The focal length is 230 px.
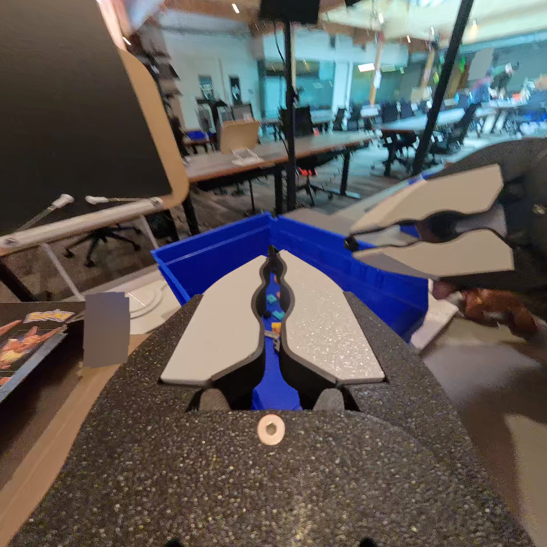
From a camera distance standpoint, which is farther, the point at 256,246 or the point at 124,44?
the point at 124,44

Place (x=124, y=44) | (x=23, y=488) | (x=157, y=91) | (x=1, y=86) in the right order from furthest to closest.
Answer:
(x=124, y=44)
(x=157, y=91)
(x=1, y=86)
(x=23, y=488)

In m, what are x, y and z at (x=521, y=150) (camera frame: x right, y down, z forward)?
(0.149, -0.074, 0.138)

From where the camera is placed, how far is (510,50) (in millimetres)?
4414

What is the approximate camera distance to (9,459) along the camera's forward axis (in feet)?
0.791

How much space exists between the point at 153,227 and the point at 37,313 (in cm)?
207.3

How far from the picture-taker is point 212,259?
38.7 cm

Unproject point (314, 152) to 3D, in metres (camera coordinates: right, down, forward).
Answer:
(0.373, -1.107, 2.095)

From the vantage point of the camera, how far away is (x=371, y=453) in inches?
1.81

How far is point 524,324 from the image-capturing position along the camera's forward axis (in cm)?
32.7

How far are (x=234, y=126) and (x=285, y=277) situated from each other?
1.916 meters

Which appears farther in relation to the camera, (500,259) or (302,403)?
(302,403)

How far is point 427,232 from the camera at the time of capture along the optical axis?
185 mm

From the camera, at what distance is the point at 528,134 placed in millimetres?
3476

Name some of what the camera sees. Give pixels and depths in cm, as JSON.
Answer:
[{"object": "dark panel", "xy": [68, 112], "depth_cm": 32.3}, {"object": "bench", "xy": [473, 370], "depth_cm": 29.3}, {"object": "blue bin", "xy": [325, 251], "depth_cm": 33.8}]

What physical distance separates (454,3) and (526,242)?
751.7cm

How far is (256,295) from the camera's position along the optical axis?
9.5 centimetres

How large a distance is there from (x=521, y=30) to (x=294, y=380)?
299.04 inches
